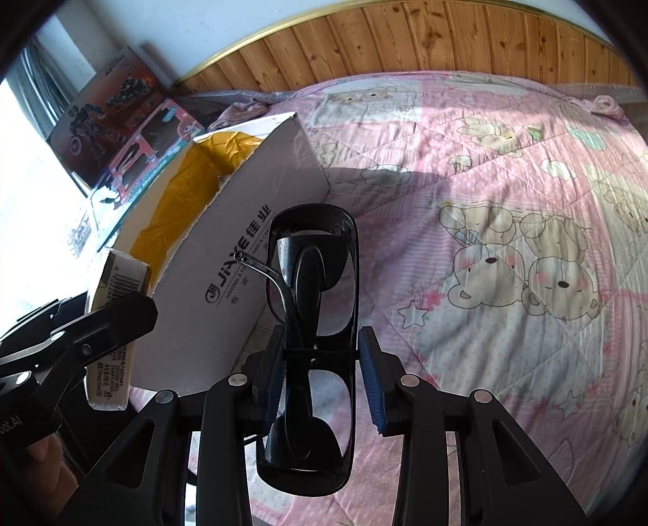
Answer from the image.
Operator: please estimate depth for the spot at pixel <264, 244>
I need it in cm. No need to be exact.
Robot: approx. 24cm
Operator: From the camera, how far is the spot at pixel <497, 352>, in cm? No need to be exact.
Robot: approx. 16cm
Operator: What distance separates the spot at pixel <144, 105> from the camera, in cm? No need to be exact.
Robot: approx. 56cm
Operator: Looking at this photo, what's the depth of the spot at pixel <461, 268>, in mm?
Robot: approx. 210mm
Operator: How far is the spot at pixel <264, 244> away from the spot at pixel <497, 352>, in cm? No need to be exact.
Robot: approx. 24cm
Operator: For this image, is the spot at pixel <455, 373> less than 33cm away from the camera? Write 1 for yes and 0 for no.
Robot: 1
